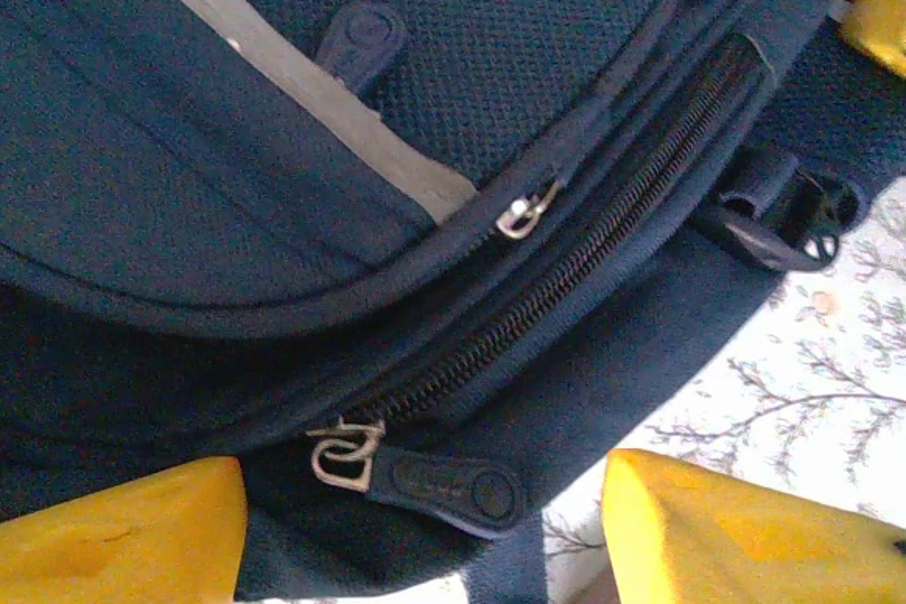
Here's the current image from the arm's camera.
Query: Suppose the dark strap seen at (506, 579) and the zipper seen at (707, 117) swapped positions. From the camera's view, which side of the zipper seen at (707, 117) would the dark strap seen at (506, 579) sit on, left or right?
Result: right
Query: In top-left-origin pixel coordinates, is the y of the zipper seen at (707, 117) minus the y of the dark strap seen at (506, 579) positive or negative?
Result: negative
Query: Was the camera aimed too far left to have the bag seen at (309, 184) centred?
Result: no
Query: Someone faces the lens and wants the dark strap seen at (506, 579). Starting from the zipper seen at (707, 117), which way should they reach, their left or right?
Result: right
